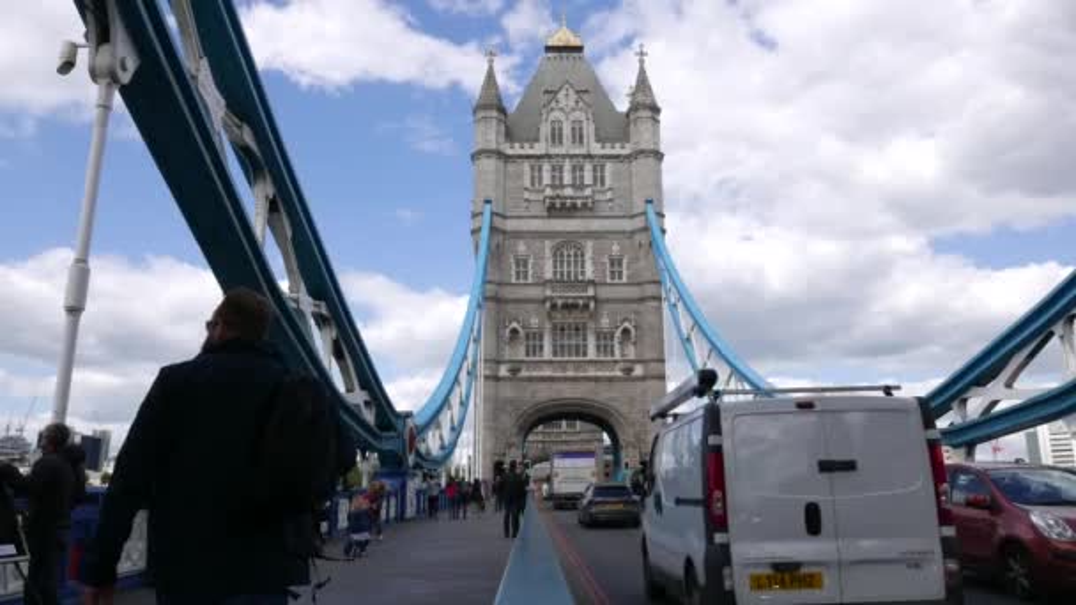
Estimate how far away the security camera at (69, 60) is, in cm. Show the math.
Endpoints: (76, 41), (58, 74)
Physical size ~ 37.6 cm
Size in the image = sqrt((76 - 58)**2 + (74 - 41)**2) = 38 px
Focal length ~ 880 px
Distance = focal length * physical size / size in the image = 880 * 37.6 / 38 = 870.7 cm
